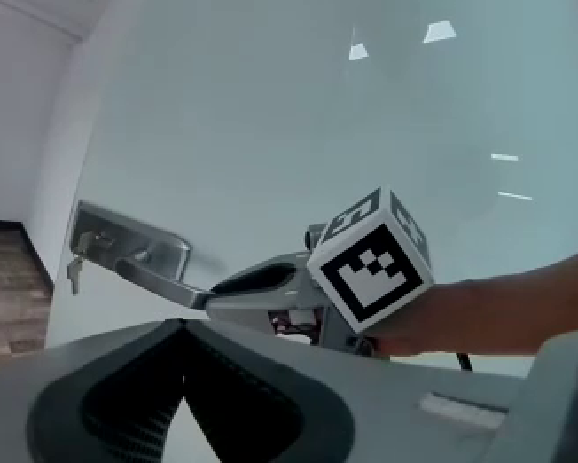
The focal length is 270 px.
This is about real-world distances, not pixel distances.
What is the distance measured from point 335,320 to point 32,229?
2.582 meters

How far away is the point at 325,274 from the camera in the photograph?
7.73 inches

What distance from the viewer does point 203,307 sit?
261 millimetres

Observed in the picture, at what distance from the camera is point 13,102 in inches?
51.55

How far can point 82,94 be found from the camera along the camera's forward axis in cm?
137.8

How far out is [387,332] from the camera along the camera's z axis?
21.8 cm

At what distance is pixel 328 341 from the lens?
220 mm

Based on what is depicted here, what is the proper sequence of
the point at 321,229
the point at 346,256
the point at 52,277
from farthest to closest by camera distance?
the point at 52,277 > the point at 321,229 > the point at 346,256

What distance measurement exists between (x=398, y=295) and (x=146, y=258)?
0.261m

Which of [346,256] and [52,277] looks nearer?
[346,256]

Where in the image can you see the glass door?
[412, 96]

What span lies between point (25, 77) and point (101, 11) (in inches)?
37.36

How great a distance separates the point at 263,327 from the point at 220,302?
0.046 m

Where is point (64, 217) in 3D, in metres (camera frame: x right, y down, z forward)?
(-1.429, -0.051, 1.330)

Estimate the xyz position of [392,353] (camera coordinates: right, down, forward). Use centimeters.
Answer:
(9.5, 10.7, 24.4)

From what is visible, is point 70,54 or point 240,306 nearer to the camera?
point 240,306

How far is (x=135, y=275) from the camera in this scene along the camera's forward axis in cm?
25.6

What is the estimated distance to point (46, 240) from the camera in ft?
4.722
